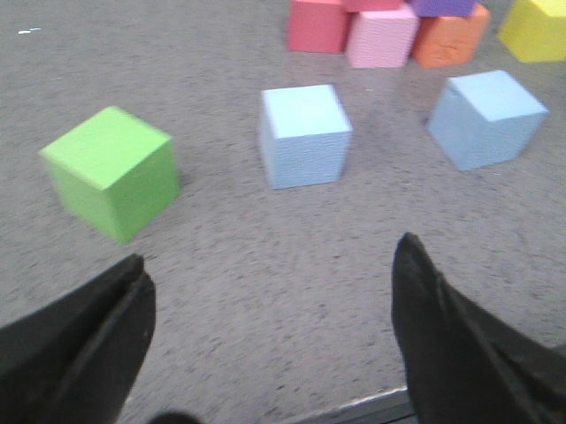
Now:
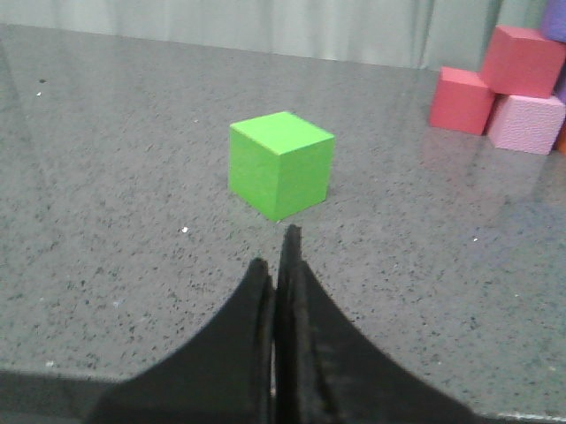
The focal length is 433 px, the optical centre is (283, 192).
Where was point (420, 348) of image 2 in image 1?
[274, 360]
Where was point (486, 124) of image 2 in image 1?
[343, 43]
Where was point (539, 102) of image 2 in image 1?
[390, 16]
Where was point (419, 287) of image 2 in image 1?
[275, 284]
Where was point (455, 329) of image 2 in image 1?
[306, 325]
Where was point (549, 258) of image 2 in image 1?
[394, 210]
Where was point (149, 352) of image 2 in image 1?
out of view
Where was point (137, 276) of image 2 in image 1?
out of view
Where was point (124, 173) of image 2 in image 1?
out of view
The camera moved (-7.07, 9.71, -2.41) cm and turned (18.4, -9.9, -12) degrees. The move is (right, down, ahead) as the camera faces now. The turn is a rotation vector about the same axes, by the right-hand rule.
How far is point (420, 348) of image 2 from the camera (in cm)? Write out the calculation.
Same point in image 1: (274, 360)
Lens distortion: small
Corrected for the turn = (274, 360) rotated by (-18.4, 9.9, 12) degrees = (296, 552)
Disparity in y = 552 - 348 = 204 px
Pixels from centre = 552 - 192 = 360 px
Depth = (focal length × move down - pixels from centre × move ahead) / disparity = (433 × 9.71 - 360 × (-2.41)) / 204 = (4204.43 - (-867.6)) / 204 = 5072.03 / 204 = 24.9 cm
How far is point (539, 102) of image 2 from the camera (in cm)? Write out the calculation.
Same point in image 1: (390, 16)
Lens distortion: small
Corrected for the turn = (390, 16) rotated by (-18.4, 9.9, 12) degrees = (484, 190)
Disparity in y = 190 - 102 = 88 px
Pixels from centre = 190 - 192 = -2 px
Depth = (focal length × move down - pixels from centre × move ahead) / disparity = (433 × 9.71 - (-2) × (-2.41)) / 88 = (4204.43 - 4.82) / 88 = 4199.61 / 88 = 47.7 cm
